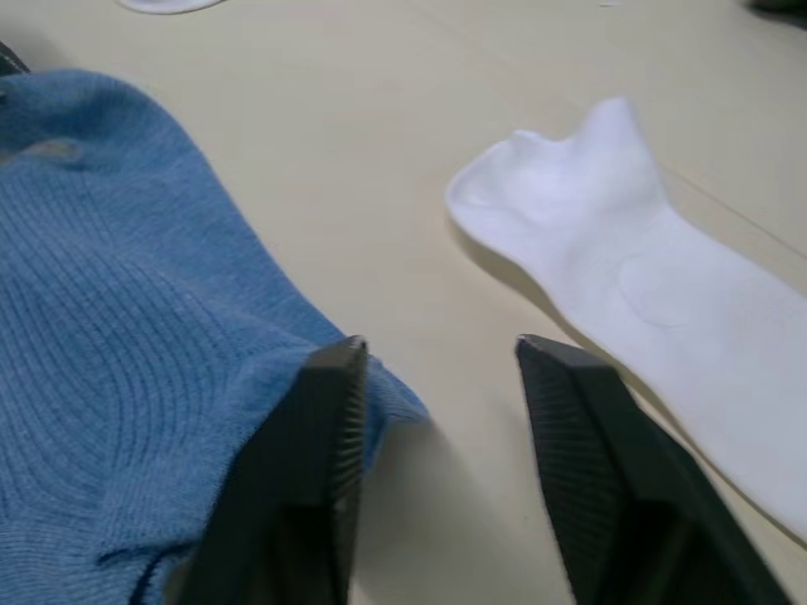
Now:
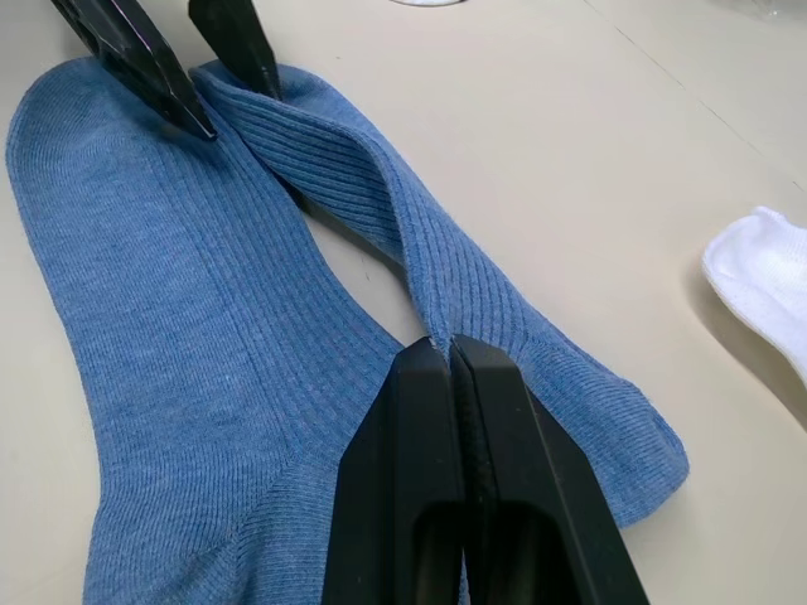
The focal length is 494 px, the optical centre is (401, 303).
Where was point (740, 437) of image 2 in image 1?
[485, 354]
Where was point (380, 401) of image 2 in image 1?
on the gripper
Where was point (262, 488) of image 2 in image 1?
out of view
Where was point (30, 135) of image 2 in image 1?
out of view
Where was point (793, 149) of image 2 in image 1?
[562, 67]
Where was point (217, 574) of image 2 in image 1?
out of view
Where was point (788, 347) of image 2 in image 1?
[521, 257]
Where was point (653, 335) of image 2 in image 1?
[402, 278]
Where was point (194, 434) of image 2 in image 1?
out of view
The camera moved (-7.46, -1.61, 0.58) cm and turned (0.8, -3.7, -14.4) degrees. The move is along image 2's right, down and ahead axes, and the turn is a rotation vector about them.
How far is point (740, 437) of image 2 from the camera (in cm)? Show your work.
Match in image 1: (485, 354)
Lens distortion: small
Without the rotation = (485, 354) rotated by (-0.8, 3.7, 14.4) degrees = (502, 385)
Shift in x = 502 − 740 = -238 px
Pixels from centre = 502 − 401 = 101 px
Depth = (focal length × move right − pixels from centre × move ahead) / shift = (494 × (-7.46) − 101 × 0.58) / (-238) = (-3685.24 − 58.58) / (-238) = -3743.82 / (-238) = 15.7 cm
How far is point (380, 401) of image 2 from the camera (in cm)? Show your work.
Match in image 1: it moves with the camera, so can't triangulate
Estimated depth ≈ 7.8 cm
